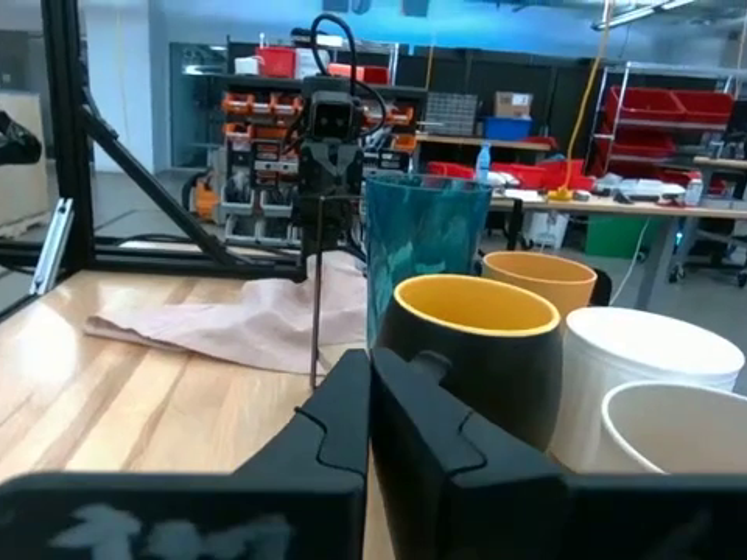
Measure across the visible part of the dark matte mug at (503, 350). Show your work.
True size ~ 9.9 cm
Edge pixels: (401, 282), (561, 389)
Size in the image = sqrt((561 - 401)**2 + (389 - 282)**2) = 192 px
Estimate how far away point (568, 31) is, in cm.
431.9
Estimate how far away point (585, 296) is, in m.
0.343
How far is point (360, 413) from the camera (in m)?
0.073
